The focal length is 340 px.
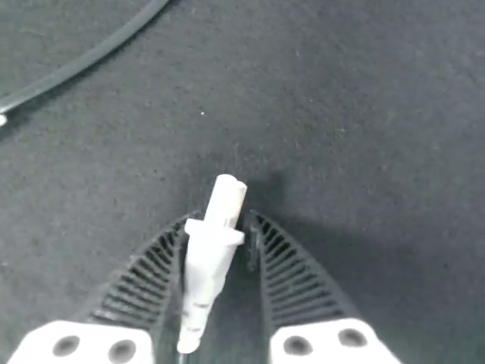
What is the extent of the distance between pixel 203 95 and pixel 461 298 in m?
0.131

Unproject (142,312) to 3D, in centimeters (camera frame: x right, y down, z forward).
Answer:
(-2.4, 3.3, 8.5)

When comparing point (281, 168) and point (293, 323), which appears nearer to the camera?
point (293, 323)

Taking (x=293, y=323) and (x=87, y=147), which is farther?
(x=87, y=147)

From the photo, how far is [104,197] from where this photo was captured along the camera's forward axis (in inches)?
5.55

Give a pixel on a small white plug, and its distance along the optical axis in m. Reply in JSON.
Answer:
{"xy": [214, 243], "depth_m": 0.106}

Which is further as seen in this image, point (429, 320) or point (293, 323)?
point (429, 320)

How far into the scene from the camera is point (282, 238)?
0.112 m

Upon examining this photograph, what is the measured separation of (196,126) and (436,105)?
96 mm

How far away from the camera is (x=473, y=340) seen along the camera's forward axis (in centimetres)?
13.7

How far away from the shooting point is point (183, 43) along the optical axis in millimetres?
139

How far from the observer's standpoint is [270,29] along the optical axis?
139mm

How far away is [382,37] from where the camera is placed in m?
0.138

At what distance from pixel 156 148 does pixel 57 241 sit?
2.20 inches

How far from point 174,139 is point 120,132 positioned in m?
0.022

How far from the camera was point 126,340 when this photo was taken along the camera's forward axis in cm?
7.4

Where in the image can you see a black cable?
(92,53)

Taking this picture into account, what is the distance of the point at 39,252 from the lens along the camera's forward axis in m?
0.142

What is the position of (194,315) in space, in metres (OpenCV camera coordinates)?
(-0.014, 0.045, 0.112)
